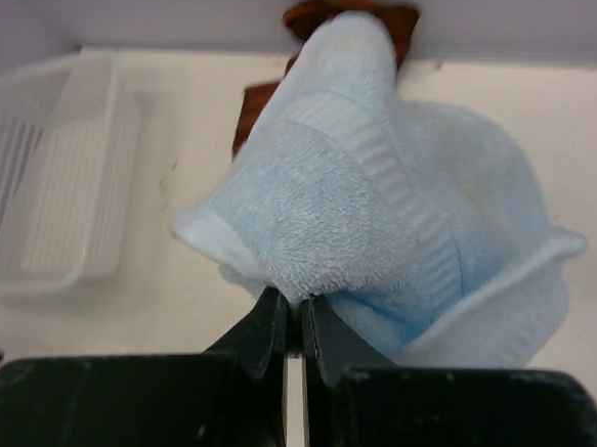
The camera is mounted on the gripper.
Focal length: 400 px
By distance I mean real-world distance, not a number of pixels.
1. How far do you reckon pixel 581,317 is from pixel 397,148?
Straight line: 14.4 inches.
2. Ranking pixel 578,12 and pixel 376,119 by distance from the camera, which comes out farther?
Pixel 578,12, I'd say.
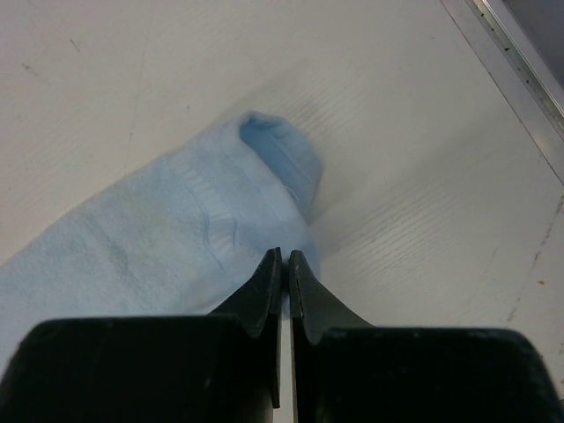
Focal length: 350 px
3. How far do you reckon pixel 312,124 is from pixel 188,144?
Straight line: 3.6 inches.
4. Ranking pixel 188,144 and pixel 271,308 by distance from the camera, which comes out farther?
Pixel 188,144, I'd say.
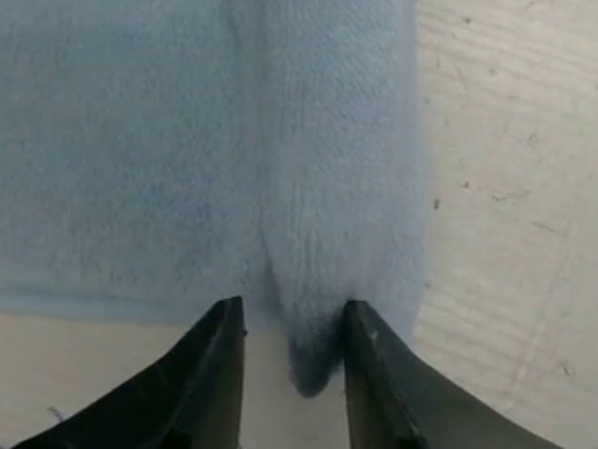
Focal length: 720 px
5. How far do you reckon pixel 461,167 is from pixel 588,326?
Straight line: 2.0 inches.
